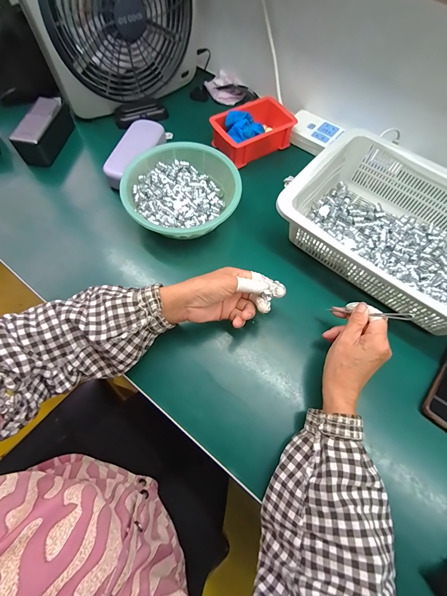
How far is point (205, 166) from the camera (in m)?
0.437
